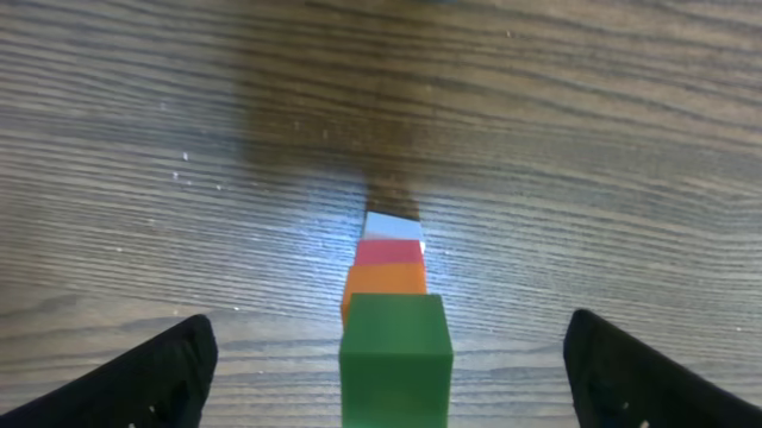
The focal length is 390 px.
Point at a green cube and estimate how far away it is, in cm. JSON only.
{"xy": [395, 352], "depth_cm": 8.9}
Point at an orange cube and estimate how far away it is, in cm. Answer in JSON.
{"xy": [398, 278], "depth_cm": 12.6}
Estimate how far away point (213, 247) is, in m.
0.192
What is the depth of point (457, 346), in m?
0.207
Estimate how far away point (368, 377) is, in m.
0.091
